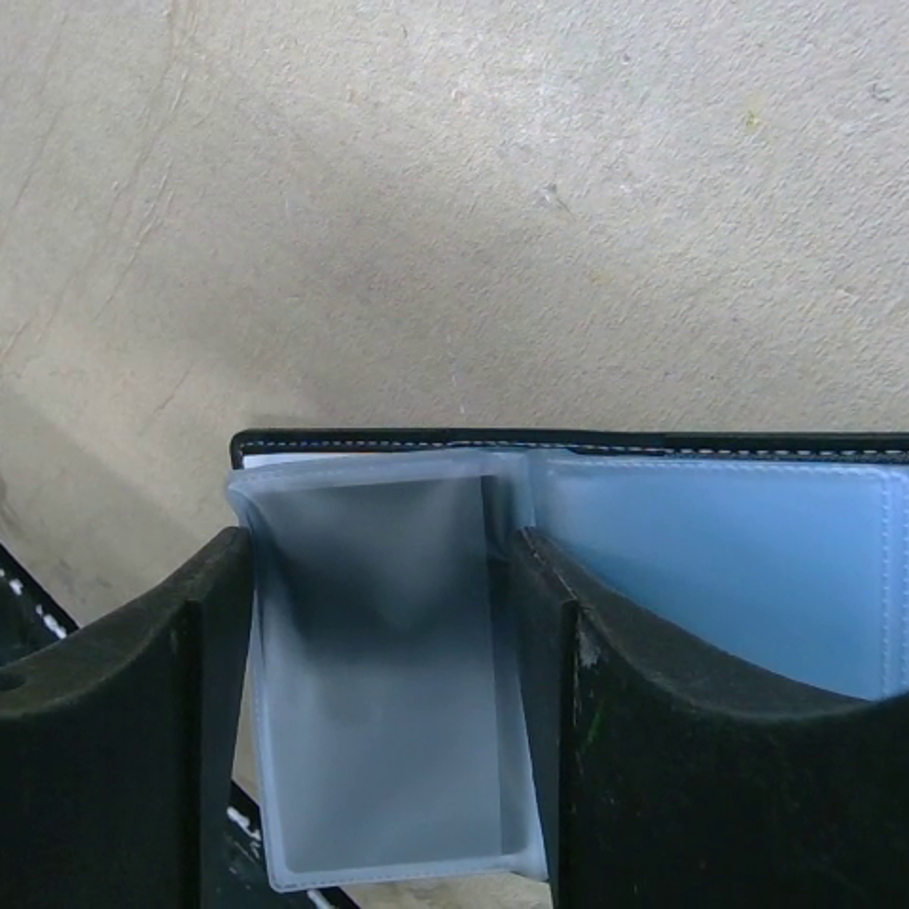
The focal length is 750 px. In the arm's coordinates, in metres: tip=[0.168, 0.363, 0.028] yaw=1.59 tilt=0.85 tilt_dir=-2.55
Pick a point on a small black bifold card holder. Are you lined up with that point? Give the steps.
Small black bifold card holder: pixel (718, 569)
Going straight down, the gripper lands at: (383, 543)
Gap right in the picture ~ 0.061 m
Gap up in the picture ~ 0.002 m
Picture right, in the arm's axes = (cos(yaw), sin(yaw)) = (cos(1.59), sin(1.59)) = (-0.019, 1.000)
Picture up, in the arm's axes = (-sin(yaw), cos(yaw)) = (-1.000, -0.019)
Move = gap right * picture right + gap up * picture up = 0.061 * (-0.019, 1.000) + 0.002 * (-1.000, -0.019) = (-0.003, 0.061) m
Goal = tip + move = (0.168, 0.363) + (-0.003, 0.061) = (0.165, 0.424) m
Length of the move = sqrt((-0.003)**2 + 0.061**2) = 0.061 m
Lined up (within 0.02 m)? 0.061 >= 0.02, so no
